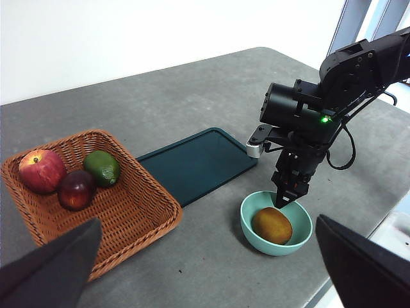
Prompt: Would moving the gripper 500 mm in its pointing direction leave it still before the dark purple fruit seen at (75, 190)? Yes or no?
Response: no

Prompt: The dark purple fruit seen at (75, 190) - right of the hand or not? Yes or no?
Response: no

